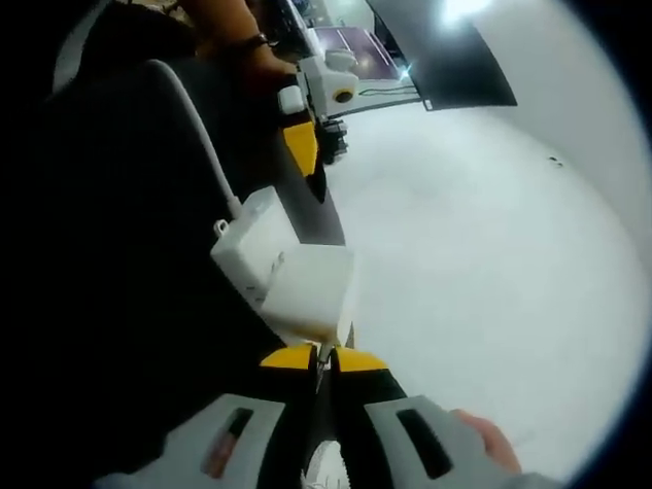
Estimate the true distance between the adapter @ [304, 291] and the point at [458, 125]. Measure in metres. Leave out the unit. 1.96
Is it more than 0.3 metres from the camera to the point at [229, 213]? No.
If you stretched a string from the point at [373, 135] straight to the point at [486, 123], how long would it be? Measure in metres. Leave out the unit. 1.10
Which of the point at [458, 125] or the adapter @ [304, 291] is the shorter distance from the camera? adapter @ [304, 291]
